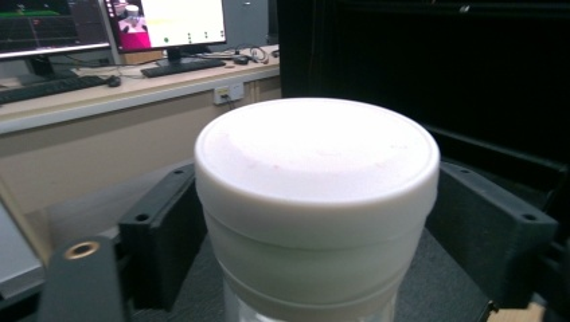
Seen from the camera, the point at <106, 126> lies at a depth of one hundred seventeen centimetres.
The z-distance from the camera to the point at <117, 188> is one hundred eighty-two centimetres.
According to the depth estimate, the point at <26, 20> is one hundred nineteen centimetres from the camera.
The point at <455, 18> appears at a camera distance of one hundred two centimetres.
